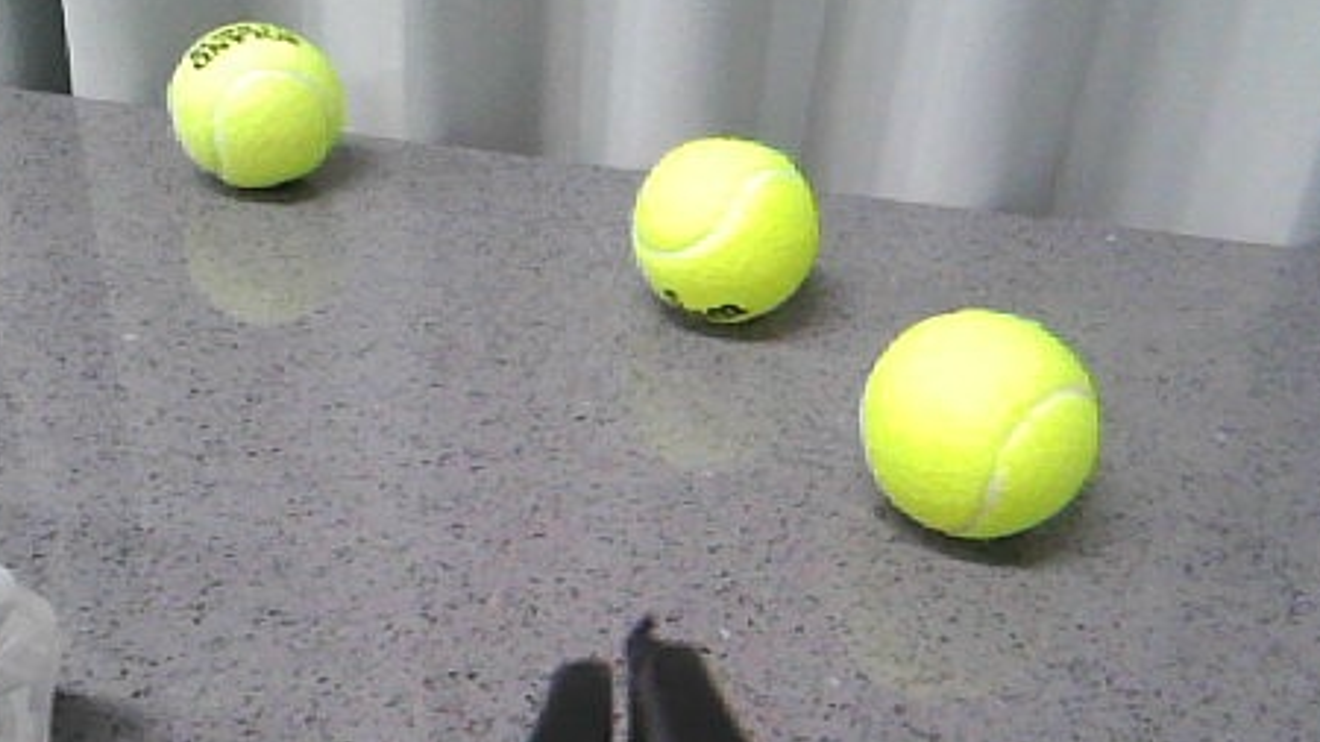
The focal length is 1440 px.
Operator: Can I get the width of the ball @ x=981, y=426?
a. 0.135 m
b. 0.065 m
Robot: b. 0.065 m
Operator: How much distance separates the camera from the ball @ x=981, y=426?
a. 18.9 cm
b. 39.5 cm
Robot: b. 39.5 cm
